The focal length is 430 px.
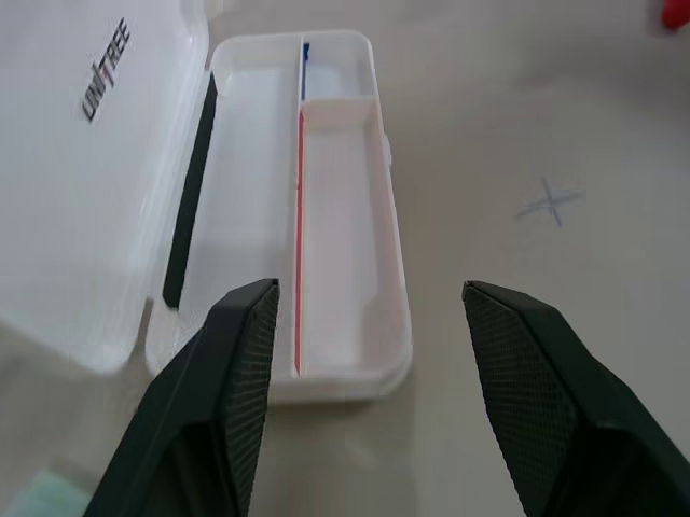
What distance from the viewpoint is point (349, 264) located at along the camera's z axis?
6.79 inches

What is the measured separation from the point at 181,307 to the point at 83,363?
0.045 m

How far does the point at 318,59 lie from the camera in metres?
0.245

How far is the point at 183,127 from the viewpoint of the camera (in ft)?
0.639

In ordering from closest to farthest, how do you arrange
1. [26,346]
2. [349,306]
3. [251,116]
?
[26,346] < [349,306] < [251,116]

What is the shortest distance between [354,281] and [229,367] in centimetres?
10.6

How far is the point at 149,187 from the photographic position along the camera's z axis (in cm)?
16.5

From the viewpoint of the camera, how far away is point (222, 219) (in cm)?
18.5

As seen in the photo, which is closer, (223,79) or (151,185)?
(151,185)

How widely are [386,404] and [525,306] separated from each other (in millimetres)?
73

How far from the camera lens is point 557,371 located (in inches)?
2.50

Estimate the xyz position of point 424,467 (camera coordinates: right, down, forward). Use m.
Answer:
(0.023, 0.061, 0.124)

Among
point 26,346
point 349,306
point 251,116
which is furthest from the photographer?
point 251,116

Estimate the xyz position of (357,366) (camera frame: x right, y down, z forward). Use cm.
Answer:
(0.4, 3.7, 14.6)

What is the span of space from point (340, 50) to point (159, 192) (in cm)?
14.5

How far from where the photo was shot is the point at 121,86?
157mm

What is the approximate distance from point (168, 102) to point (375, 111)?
9.5 cm

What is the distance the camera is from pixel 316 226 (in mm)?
183

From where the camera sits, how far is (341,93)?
22.8cm

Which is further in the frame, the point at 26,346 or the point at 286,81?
the point at 286,81

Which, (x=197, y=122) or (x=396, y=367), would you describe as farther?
(x=197, y=122)

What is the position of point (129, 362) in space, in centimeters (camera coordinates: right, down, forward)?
(-7.4, 3.5, 14.5)

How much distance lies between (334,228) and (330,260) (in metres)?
0.016
